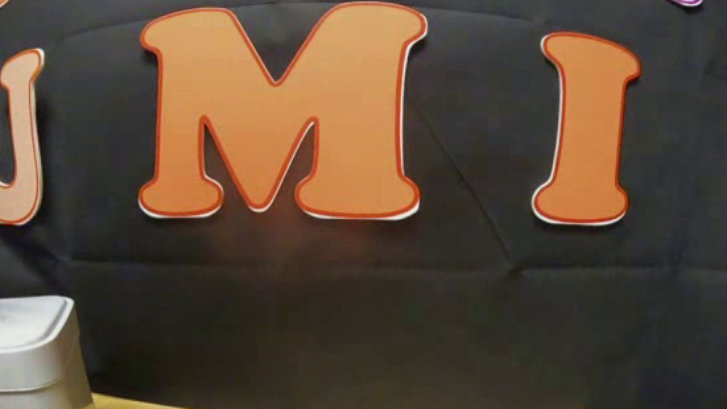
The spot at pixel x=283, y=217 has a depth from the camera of 54 centimeters.
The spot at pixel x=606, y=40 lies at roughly 52 centimeters from the camera.
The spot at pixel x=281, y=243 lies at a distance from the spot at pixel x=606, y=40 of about 58 centimeters.
